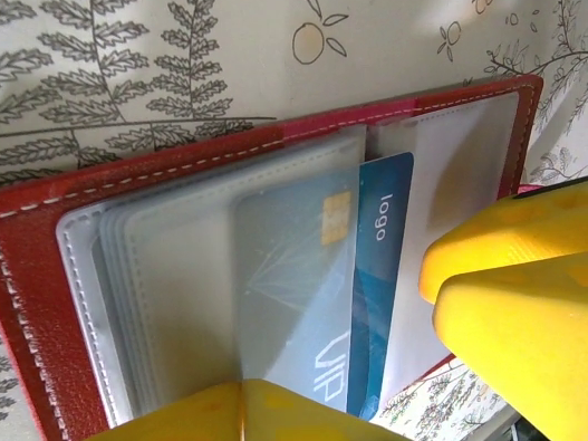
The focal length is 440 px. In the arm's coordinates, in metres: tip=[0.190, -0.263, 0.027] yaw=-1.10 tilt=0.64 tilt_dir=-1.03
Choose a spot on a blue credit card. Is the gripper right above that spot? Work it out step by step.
Blue credit card: pixel (314, 300)
Going straight down, the gripper lands at: (207, 368)
Error right in the picture ~ 0.020 m
Error up in the picture ~ 0.017 m
Picture right, in the arm's axes = (cos(yaw), sin(yaw)) = (cos(-1.10), sin(-1.10)) = (0.454, -0.891)
Picture up, in the arm's axes = (-sin(yaw), cos(yaw)) = (0.891, 0.454)
Move = error right * picture right + error up * picture up = 0.020 * (0.454, -0.891) + 0.017 * (0.891, 0.454) = (0.024, -0.010) m
Target = tip + move = (0.190, -0.263) + (0.024, -0.010) = (0.214, -0.273) m
Distance to move = sqrt(0.024**2 + (-0.010)**2) = 0.026 m
Lined up (within 0.02 m)? 0.026 >= 0.02, so no
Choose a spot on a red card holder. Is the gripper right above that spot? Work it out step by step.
Red card holder: pixel (11, 222)
Going straight down, the gripper lands at: (207, 368)
Error right in the picture ~ -0.035 m
Error up in the picture ~ 0.047 m
Picture right, in the arm's axes = (cos(yaw), sin(yaw)) = (cos(-1.10), sin(-1.10)) = (0.454, -0.891)
Picture up, in the arm's axes = (-sin(yaw), cos(yaw)) = (0.891, 0.454)
Move = error right * picture right + error up * picture up = -0.035 * (0.454, -0.891) + 0.047 * (0.891, 0.454) = (0.026, 0.053) m
Target = tip + move = (0.190, -0.263) + (0.026, 0.053) = (0.216, -0.210) m
Distance to move = sqrt(0.026**2 + 0.053**2) = 0.059 m
Lined up (within 0.02 m)? 0.059 >= 0.02, so no
